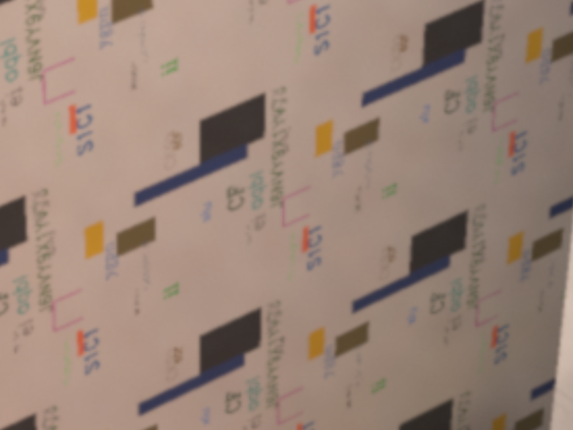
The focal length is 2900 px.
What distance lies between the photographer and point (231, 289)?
0.634m

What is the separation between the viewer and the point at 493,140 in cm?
66.3

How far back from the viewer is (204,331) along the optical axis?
636 millimetres

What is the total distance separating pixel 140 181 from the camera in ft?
1.957

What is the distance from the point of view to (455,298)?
68.7 centimetres

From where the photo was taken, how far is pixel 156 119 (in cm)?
59.0
